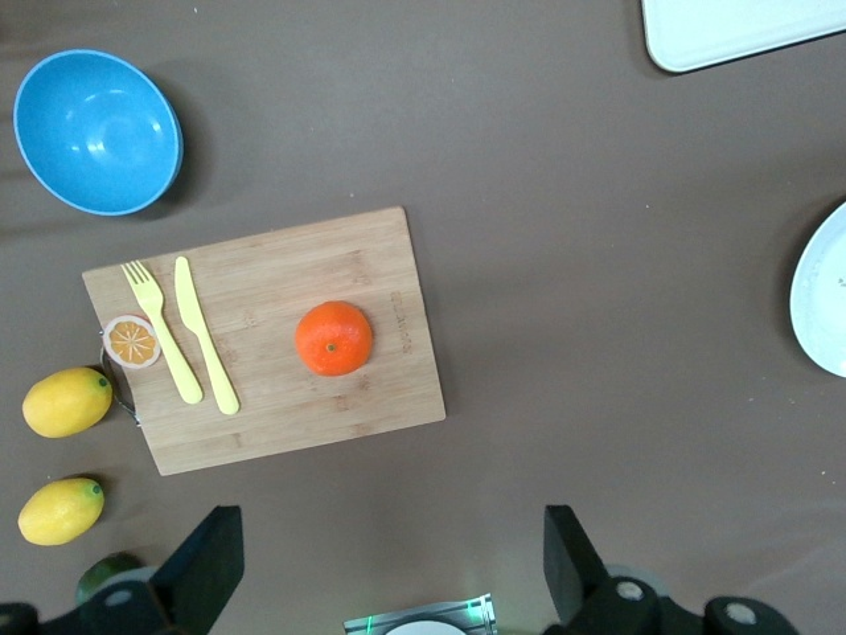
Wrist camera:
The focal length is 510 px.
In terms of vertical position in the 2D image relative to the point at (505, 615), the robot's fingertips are further up.
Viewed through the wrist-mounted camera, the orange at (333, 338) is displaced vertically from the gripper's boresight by 2 cm up.
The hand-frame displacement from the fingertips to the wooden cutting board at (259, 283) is 16 cm left, 7 cm up and 37 cm forward.
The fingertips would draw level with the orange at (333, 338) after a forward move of 32 cm.
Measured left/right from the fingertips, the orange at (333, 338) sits 8 cm left.
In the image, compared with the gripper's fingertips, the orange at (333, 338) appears higher.
